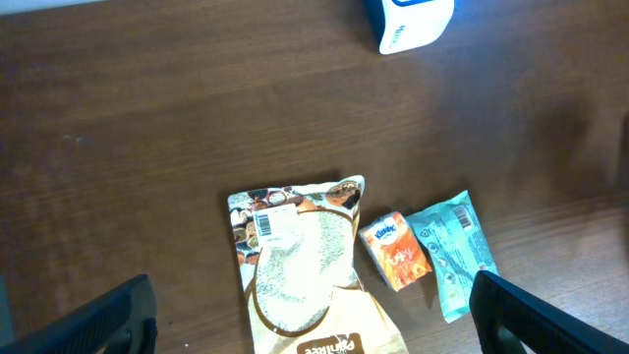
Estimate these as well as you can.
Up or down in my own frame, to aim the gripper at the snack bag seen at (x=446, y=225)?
Down.
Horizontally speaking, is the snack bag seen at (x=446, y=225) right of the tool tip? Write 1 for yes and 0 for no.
1
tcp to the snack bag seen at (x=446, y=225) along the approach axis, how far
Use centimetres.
Approx. 22.7 centimetres.
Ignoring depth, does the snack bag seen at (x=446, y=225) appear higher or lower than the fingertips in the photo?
Higher.
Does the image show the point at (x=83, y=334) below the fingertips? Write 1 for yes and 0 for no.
1.
